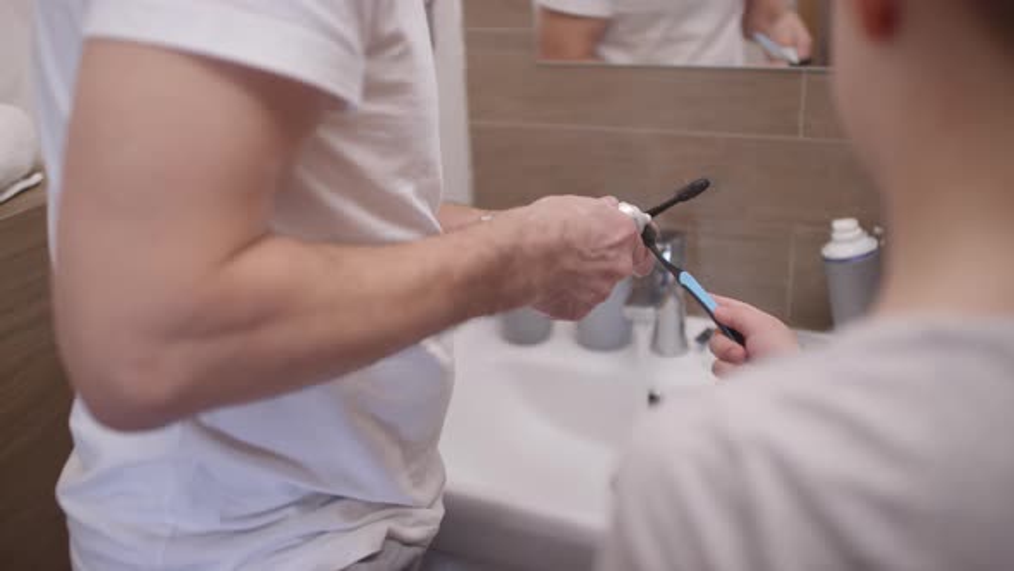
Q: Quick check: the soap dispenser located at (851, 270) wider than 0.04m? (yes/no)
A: Yes
